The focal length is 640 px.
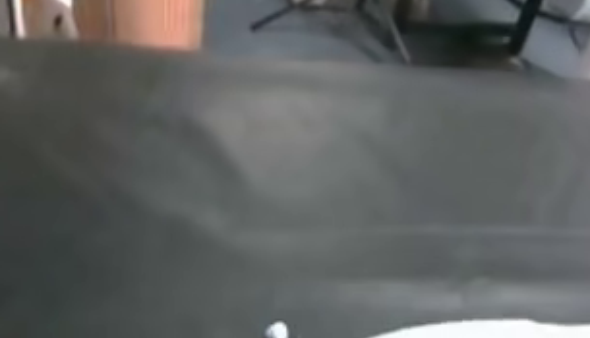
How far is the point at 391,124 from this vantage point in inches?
14.72

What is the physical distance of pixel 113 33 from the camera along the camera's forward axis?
1824 mm

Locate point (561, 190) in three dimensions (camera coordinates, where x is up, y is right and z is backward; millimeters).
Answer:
(-12, 142, -347)

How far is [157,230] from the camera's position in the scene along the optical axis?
276 mm

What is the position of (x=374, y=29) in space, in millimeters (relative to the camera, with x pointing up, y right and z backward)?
(516, 291, -2424)

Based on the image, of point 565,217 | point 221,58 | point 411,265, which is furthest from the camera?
point 221,58

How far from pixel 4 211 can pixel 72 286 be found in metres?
0.055

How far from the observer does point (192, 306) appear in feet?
0.810

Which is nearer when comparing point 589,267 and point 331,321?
point 331,321

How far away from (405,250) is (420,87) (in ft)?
0.499

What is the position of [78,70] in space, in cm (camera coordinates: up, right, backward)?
(5.8, -12.8, -36.9)

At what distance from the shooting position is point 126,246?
266 millimetres

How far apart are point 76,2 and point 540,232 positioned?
165.3 centimetres

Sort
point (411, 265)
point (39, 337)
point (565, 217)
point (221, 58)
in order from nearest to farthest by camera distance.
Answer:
point (39, 337), point (411, 265), point (565, 217), point (221, 58)

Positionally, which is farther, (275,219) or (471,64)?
(471,64)

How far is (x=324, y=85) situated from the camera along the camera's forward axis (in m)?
0.396

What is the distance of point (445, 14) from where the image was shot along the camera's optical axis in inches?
105.57

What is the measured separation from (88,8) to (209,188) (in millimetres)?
1619

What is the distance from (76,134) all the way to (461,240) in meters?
0.199

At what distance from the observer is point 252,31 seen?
2283 millimetres

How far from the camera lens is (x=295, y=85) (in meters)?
0.391

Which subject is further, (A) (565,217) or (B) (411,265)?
(A) (565,217)

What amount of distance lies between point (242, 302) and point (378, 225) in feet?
0.272
